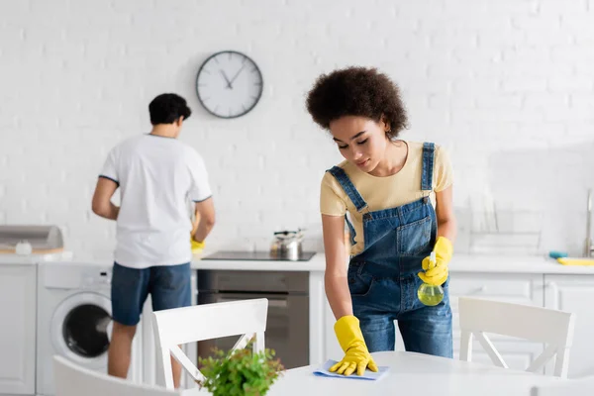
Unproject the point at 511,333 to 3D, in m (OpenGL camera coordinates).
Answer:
(0.62, -0.39, -2.13)

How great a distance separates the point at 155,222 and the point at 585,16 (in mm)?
2573

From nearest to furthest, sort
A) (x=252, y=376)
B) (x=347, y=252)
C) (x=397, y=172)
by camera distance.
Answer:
1. (x=252, y=376)
2. (x=397, y=172)
3. (x=347, y=252)

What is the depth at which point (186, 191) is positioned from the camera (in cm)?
331

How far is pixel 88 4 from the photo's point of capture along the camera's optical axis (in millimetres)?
4332

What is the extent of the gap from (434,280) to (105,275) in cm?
222

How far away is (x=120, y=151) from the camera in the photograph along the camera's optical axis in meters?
3.24

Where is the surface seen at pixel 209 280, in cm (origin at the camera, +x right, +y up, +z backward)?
(-44, -42, -369)

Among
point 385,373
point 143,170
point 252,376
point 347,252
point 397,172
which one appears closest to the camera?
point 252,376

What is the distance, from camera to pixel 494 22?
4.05 m

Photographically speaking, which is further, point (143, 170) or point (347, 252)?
point (347, 252)

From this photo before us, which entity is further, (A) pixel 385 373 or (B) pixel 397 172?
(B) pixel 397 172

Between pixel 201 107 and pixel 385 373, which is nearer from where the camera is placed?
pixel 385 373

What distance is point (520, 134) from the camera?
4.05m

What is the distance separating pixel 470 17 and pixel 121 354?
2573 millimetres

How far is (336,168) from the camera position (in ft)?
6.82

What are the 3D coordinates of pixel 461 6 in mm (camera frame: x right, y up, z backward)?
(915, 1063, -4059)

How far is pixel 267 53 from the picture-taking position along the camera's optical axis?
420 centimetres

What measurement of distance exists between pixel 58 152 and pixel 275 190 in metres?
1.33

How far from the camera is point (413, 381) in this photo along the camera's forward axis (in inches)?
67.6

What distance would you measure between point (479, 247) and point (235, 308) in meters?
2.17

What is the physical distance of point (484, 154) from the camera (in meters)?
4.07

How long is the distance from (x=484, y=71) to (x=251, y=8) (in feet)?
4.48
